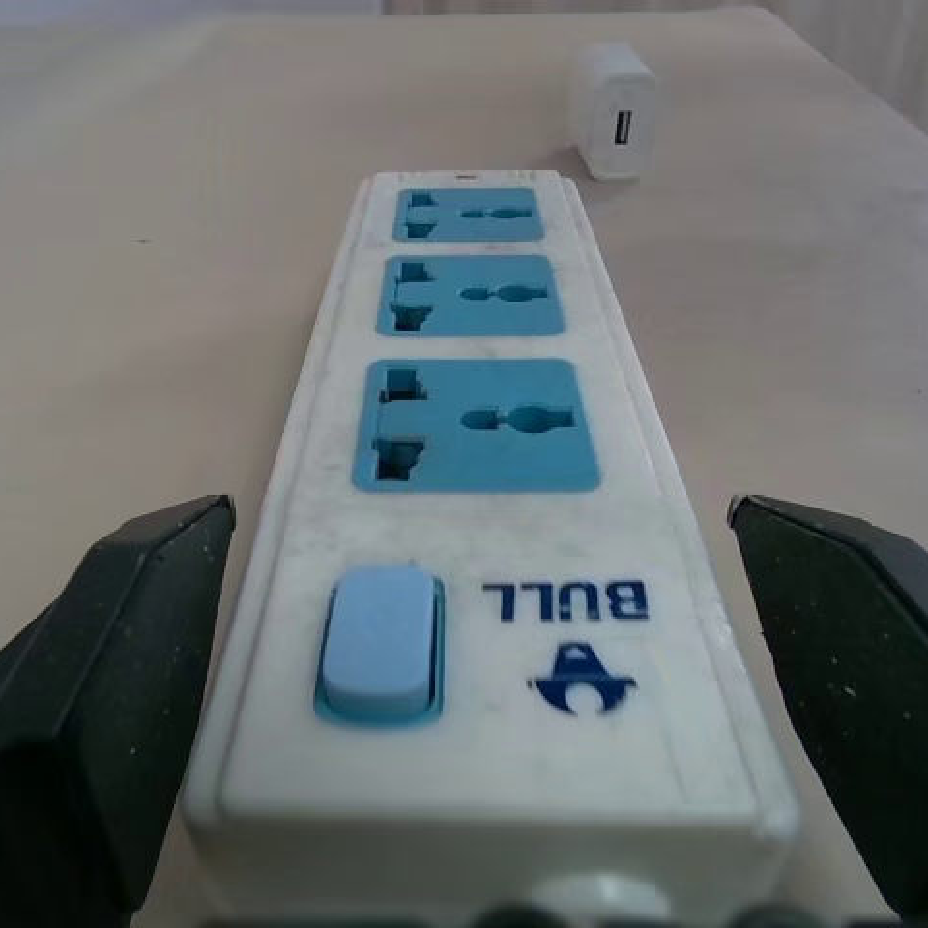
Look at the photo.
Depth to the white charger located at [611, 82], please. I need it in mm. 257
Not the length, the width: how wide is the blue switch located at [379, 671] (mm)? 12
The power strip located at [482, 700] is how far from the blue switch located at [379, 671] (mm)? 10
How far does the blue switch located at [379, 671] lie from the point of view of this shot (mm)? 72
From this vantage point, how far off is the power strip located at [482, 700] (mm)? 73
